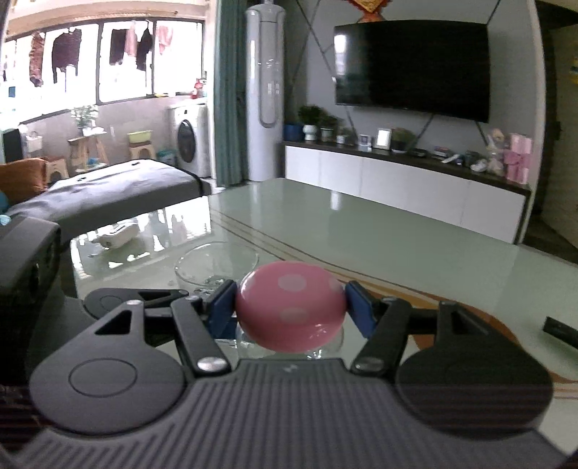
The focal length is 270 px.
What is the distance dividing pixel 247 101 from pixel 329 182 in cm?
126.1

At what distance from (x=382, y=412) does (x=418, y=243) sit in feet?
1.725

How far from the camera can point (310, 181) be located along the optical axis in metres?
2.220

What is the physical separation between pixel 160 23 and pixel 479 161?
3.892 metres

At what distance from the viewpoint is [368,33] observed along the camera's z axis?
1.728m

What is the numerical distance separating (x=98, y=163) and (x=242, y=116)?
5.493 ft

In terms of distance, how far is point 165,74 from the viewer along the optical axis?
2.783m

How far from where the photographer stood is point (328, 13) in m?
2.044

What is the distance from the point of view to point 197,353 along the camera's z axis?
0.203 ft

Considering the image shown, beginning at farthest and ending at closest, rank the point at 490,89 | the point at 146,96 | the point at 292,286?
the point at 146,96
the point at 490,89
the point at 292,286

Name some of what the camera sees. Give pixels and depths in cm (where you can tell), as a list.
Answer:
- round pink dotted cap (291,305): 11.4 cm
- white TV cabinet (397,180): 165.6 cm
- glass table (397,245)

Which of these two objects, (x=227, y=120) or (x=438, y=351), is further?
(x=227, y=120)

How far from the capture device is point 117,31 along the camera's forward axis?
6.793ft

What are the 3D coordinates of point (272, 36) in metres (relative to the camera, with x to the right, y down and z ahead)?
(-0.211, -2.050, 2.306)

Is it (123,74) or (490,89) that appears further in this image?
(123,74)

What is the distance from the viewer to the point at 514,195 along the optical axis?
1.136m

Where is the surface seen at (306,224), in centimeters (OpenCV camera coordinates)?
(3.1, -1.3, 60.5)

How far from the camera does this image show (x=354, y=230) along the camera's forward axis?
57.6 centimetres
